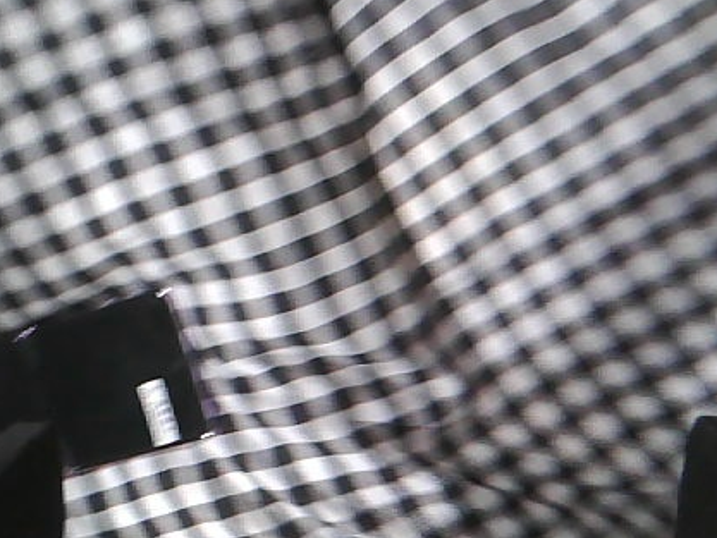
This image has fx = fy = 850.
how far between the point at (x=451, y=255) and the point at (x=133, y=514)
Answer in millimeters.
~198 millimeters

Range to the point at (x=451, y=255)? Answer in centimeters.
~39.1 centimeters

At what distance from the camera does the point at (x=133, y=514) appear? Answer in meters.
~0.416 meters

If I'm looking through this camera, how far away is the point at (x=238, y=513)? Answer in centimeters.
~40.8 centimeters

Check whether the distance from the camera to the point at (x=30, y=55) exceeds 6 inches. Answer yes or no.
yes

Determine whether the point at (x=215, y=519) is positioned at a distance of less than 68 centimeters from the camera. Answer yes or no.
yes

